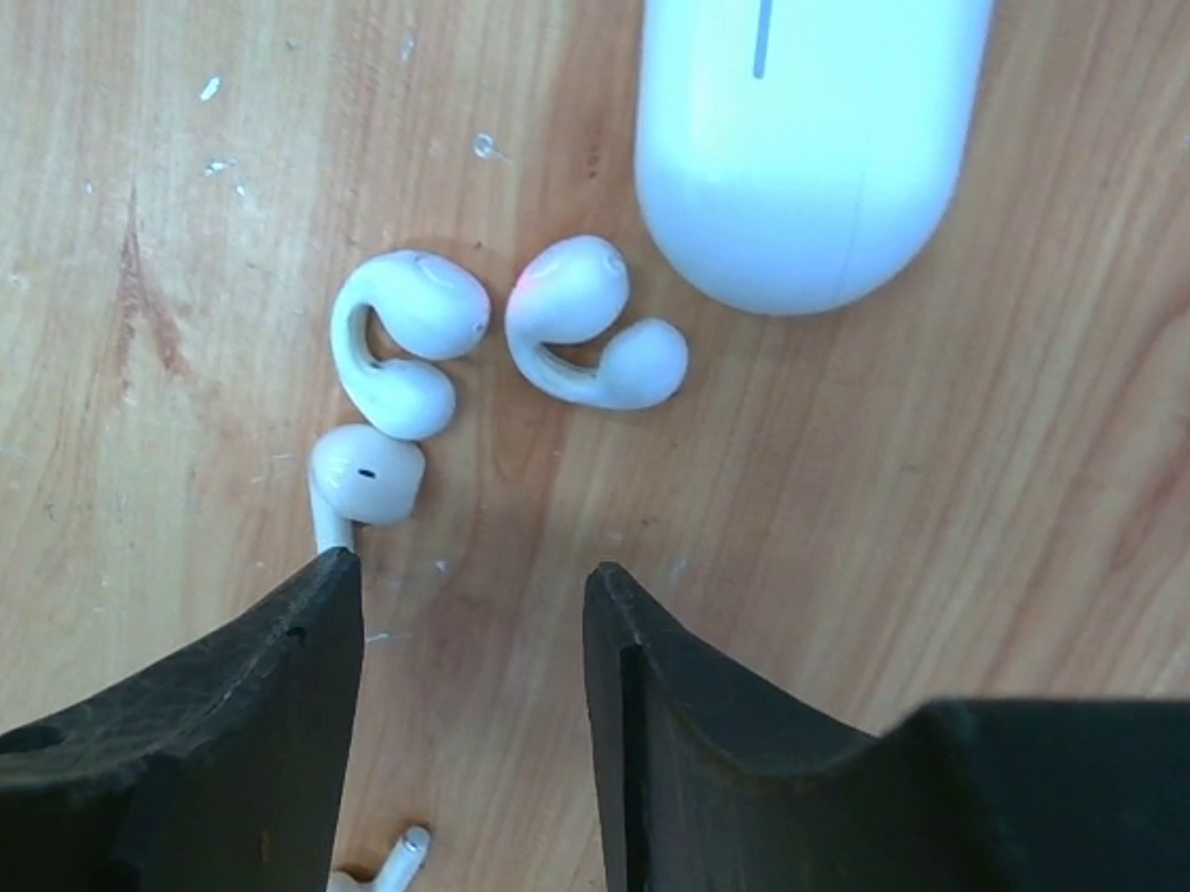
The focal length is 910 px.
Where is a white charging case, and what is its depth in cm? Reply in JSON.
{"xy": [809, 62], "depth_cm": 10.1}
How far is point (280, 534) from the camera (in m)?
0.159
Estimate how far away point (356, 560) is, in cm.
15.1
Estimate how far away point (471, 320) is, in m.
0.129
